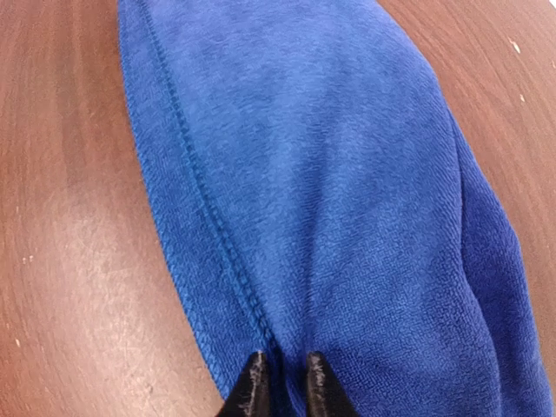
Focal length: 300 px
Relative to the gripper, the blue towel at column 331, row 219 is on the right.
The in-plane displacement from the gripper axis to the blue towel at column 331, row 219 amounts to 1.7 cm to the right and 3.7 cm up.
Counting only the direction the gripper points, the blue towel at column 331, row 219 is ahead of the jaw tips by 3.9 cm.
